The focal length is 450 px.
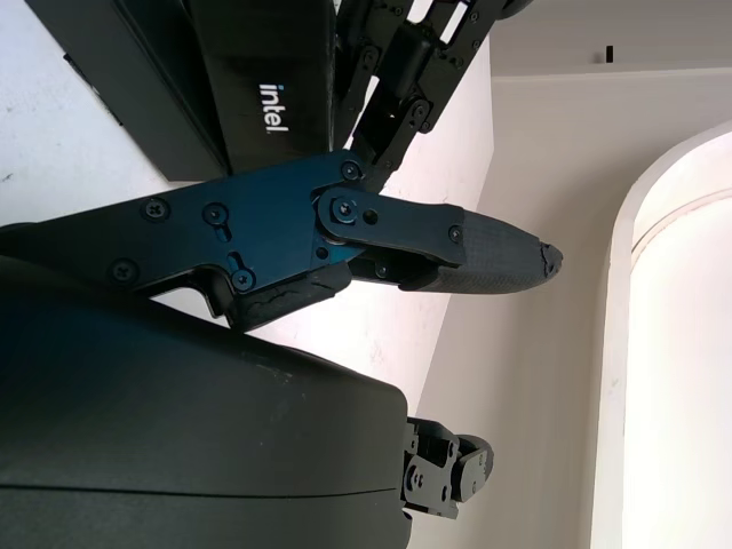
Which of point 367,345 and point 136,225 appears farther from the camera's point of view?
point 367,345

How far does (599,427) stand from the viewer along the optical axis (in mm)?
635

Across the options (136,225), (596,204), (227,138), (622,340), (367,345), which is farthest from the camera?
(596,204)

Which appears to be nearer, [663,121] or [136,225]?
[136,225]

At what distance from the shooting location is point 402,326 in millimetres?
580

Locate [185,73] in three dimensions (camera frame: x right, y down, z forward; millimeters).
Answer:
(-68, -72, 159)

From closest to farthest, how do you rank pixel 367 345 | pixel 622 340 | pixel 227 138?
1. pixel 227 138
2. pixel 367 345
3. pixel 622 340

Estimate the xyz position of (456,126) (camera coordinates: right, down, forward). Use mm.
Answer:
(130, -239, 720)

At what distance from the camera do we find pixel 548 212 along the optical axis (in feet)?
3.147

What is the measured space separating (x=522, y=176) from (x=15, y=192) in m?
1.004

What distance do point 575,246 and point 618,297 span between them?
0.674 feet

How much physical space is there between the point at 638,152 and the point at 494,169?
31.2 centimetres

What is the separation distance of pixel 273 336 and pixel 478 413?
0.559 meters

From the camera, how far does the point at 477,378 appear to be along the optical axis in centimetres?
80.3

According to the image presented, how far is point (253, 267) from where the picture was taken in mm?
79

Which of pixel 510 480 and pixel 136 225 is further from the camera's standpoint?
pixel 510 480

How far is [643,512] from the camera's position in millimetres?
663

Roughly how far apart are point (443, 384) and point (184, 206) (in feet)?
2.550

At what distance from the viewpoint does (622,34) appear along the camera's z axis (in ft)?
3.984

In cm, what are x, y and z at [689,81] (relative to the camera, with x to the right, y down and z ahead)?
(74.3, -46.0, 105.6)

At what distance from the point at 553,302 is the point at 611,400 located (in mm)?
241

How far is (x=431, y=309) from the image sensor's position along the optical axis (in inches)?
28.33

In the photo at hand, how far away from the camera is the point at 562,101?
1124 millimetres
